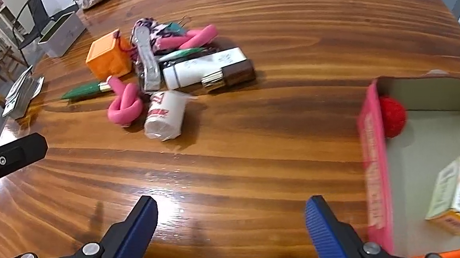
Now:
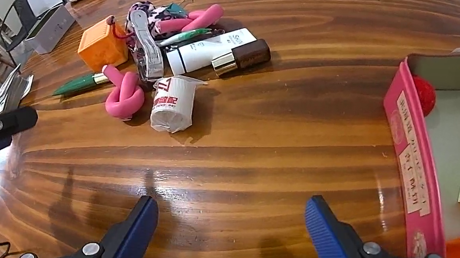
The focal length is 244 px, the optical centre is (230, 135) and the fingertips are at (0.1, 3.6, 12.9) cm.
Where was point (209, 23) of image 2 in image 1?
[204, 42]
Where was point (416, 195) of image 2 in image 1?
[376, 210]
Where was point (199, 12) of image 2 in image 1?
[197, 31]
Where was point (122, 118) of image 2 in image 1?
[122, 125]
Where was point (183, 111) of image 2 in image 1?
[172, 122]
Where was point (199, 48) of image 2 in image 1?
[192, 65]
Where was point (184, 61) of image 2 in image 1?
[178, 77]
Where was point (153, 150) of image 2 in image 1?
[146, 154]
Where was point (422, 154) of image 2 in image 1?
[381, 171]
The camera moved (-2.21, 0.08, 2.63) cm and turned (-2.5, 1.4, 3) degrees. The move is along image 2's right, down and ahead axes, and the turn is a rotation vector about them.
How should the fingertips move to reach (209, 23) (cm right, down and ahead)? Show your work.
Same point in image 1: (204, 42)
Lens distortion: small
With the camera's turn undone = (204, 42) rotated by (2.5, -1.4, -3) degrees = (192, 31)
Shift in x = 192 - 209 = -17 px
Pixels from centre = 192 - 230 = -38 px
Depth = (focal length * move right - pixels from centre * move ahead) / shift = (244 * (-2.21) - (-38) * 2.63) / (-17) = (-539.24 - (-99.94)) / (-17) = -439.3 / (-17) = 25.8 cm
Right of the camera: about -2.4 cm
Down from the camera: about -12.9 cm
From the fingertips = (right, down, depth) - fingertips = (-2.4, -12.9, 25.8) - (0.1, 3.6, 12.9) = (-2.5, -16.5, 12.9) cm
Between the fingers? no
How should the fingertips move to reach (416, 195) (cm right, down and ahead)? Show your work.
Same point in image 1: (376, 210)
Lens distortion: too large to triangulate
Estimated depth: about 13.1 cm
Right of the camera: about 13.1 cm
Down from the camera: about 4.3 cm
From the fingertips = (right, down, depth) - fingertips = (13.1, 4.3, 13.1) - (0.1, 3.6, 12.9) = (13.0, 0.7, 0.2) cm
Between the fingers? no
